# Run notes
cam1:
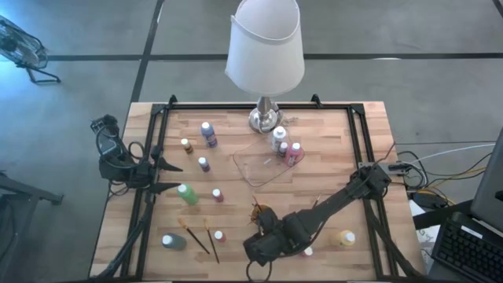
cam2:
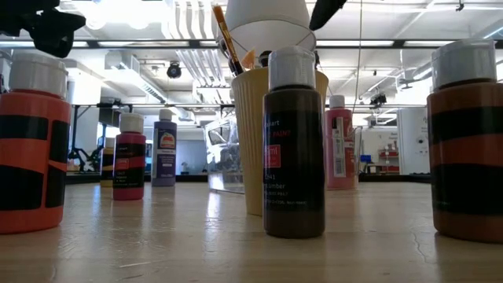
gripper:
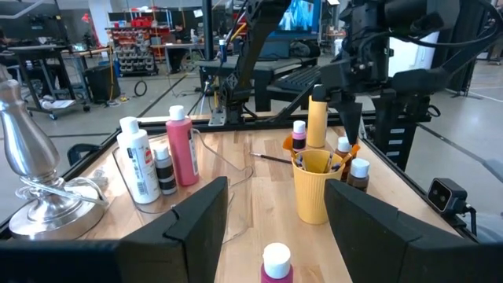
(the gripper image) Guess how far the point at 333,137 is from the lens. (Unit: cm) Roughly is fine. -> 78
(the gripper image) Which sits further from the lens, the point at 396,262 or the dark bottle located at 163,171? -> dark bottle located at 163,171
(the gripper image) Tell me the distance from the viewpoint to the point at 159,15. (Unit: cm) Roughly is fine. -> 458
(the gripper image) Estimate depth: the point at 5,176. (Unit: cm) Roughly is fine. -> 206
